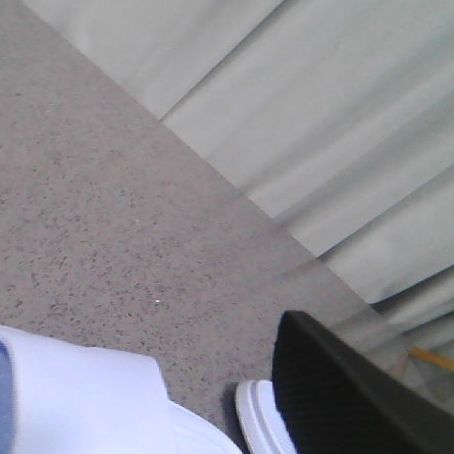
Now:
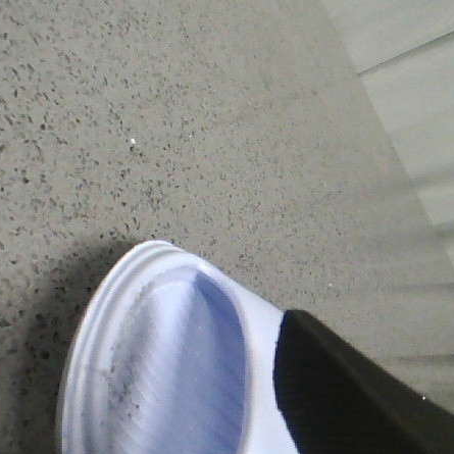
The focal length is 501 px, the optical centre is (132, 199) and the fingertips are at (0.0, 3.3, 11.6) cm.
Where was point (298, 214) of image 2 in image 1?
[111, 254]
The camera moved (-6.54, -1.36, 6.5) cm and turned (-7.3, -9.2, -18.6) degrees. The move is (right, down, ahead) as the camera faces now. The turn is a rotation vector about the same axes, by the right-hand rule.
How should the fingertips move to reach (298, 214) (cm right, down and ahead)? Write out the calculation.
Match in image 1: (111, 254)
Lens distortion: small
Without the rotation = (111, 254) rotated by (7.3, 9.2, 18.6) degrees = (184, 194)
Shift in x = 184 - 298 = -114 px
Pixels from centre = 184 - 132 = 52 px
Depth = (focal length * move right - pixels from centre * move ahead) / shift = (501 * (-6.54) - 52 * 6.5) / (-114) = (-3276.54 - 338) / (-114) = -3614.54 / (-114) = 31.7 cm
Right of the camera = (x - centre x) * depth / focal length = (298 - 132) * 31.7 / 501 = 10.5 cm
Down from the camera = (y - centre y) * depth / focal length = (214 - 199) * 31.7 / 501 = 0.9 cm
From the fingertips = (right, down, depth) - fingertips = (10.5, 0.9, 31.7) - (0.0, 3.3, 11.6) = (10.5, -2.4, 20.1) cm
Between the fingers? no
